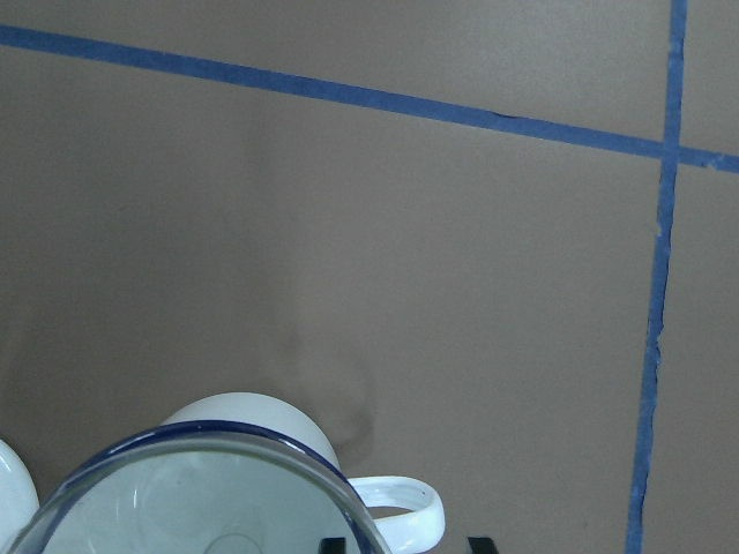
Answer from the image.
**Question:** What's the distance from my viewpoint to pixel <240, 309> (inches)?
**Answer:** 10.1 inches

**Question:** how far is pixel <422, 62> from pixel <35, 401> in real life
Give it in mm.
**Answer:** 246 millimeters

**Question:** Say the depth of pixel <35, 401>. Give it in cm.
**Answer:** 24.4 centimeters

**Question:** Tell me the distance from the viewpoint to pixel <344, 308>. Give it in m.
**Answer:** 0.263 meters

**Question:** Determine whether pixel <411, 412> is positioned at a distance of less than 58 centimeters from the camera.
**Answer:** yes

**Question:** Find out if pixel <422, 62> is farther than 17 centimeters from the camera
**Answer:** yes

